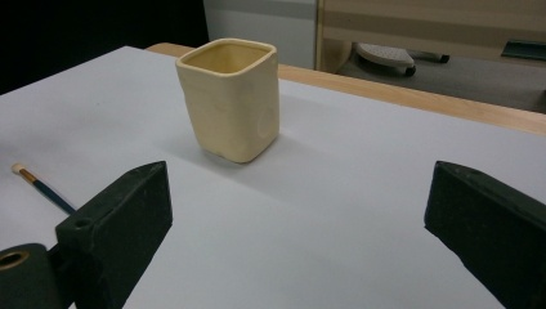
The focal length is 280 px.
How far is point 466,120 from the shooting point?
0.353m

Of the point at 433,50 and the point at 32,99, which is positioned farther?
the point at 433,50

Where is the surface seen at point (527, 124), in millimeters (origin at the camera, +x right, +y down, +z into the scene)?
(335, -39, 366)

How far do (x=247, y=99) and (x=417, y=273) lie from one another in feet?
0.653

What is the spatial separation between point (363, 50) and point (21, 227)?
1.904m

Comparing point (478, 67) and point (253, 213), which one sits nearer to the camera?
point (253, 213)

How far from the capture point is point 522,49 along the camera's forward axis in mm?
1089

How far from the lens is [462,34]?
1.161 meters

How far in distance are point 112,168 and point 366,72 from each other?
1786 millimetres

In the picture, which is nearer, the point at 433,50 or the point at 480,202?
the point at 480,202

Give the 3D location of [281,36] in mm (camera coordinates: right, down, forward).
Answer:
(49, -640, 1521)

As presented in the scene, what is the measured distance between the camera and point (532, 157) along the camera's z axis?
11.68 inches

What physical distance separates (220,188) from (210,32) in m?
1.638

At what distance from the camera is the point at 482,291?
0.196m

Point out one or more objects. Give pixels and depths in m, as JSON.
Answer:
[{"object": "cup", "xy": [229, 98], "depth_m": 0.251}]

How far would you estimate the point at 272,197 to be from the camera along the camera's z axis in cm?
27.3

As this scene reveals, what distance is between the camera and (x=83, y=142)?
1.191 feet

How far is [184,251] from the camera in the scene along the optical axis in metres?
0.234
